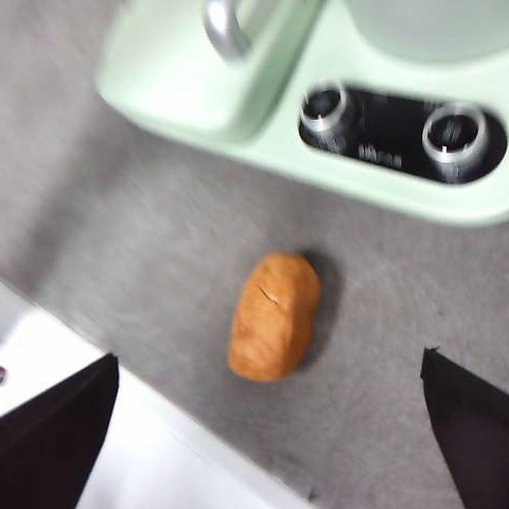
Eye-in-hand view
Q1. How far does the hand have to reach forward to get level with the potato? Tell me briefly.
A1. Roughly 173mm.

